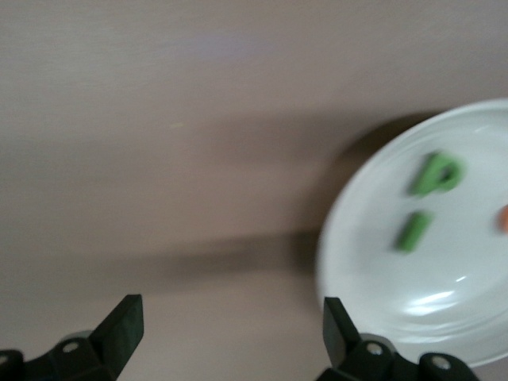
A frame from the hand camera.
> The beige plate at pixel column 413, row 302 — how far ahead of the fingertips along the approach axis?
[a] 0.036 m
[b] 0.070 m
b
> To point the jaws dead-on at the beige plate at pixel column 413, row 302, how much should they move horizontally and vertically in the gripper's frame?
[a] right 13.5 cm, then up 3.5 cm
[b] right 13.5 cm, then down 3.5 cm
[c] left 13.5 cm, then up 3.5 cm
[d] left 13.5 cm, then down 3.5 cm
b
